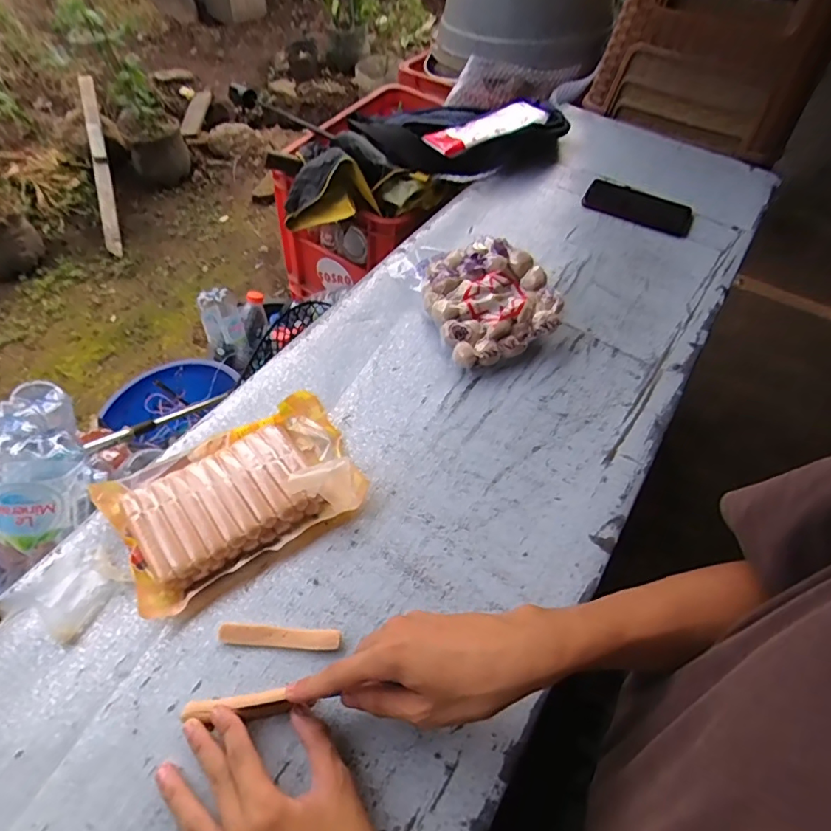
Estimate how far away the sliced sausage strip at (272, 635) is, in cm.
40.9
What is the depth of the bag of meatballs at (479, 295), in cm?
62.0
